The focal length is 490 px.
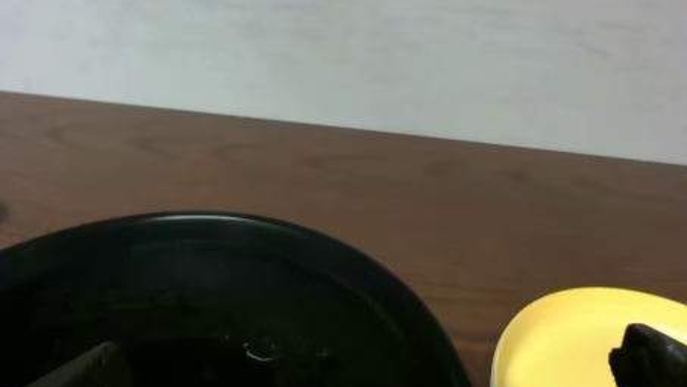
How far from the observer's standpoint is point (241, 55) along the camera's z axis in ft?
1.967

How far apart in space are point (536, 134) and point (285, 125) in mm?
308

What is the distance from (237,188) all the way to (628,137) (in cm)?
45.7

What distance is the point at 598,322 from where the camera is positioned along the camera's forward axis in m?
0.322

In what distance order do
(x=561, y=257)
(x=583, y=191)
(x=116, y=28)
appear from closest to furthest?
(x=561, y=257), (x=583, y=191), (x=116, y=28)

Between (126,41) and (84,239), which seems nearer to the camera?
(84,239)

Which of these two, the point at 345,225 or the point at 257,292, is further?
the point at 345,225

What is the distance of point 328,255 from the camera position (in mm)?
377

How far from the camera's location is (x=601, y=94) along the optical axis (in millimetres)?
554

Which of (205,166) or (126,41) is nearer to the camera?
(205,166)

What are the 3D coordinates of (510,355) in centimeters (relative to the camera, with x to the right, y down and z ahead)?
(9.8, 9.5, 28.4)

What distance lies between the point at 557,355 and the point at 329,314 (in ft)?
0.483

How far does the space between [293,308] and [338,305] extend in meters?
0.031

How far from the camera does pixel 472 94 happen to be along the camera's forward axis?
0.576 meters

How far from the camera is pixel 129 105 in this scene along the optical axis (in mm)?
652

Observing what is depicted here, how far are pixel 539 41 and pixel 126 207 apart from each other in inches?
17.97

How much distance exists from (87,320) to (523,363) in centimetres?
27.4

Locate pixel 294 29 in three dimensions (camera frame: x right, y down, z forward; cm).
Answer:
(-5.6, -19.0, 57.3)

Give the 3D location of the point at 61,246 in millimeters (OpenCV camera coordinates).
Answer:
(-206, 39, 364)

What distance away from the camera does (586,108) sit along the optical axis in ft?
1.850

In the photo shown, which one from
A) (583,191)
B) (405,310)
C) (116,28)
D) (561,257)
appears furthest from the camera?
(116,28)

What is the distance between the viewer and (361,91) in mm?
597

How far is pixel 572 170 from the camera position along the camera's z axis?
55.8cm
